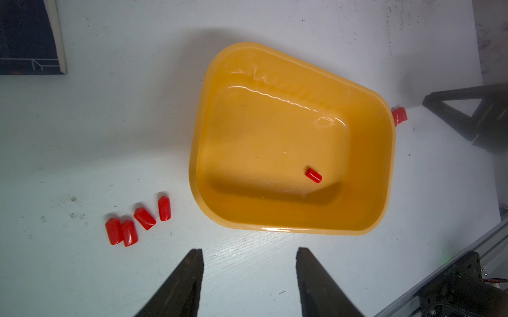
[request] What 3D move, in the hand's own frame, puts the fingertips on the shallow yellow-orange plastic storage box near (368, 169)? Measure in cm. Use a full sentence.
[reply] In the gripper's own frame, the offset from the fingertips to the shallow yellow-orange plastic storage box near (368, 169) is 17.2 cm to the right, 4.7 cm down and 16.2 cm forward.
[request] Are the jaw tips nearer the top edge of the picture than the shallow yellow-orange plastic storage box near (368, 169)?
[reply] No.
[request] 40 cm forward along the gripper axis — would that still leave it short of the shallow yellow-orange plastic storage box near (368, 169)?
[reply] No
